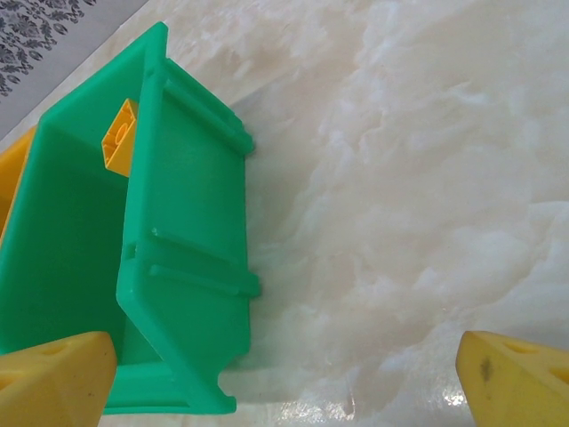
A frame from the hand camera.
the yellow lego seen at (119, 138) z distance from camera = 19.5 centimeters
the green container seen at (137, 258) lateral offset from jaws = left by 5.2 centimeters
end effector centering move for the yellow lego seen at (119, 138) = left by 9.3 centimeters; up by 2.7 centimeters
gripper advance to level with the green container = 3.5 centimeters
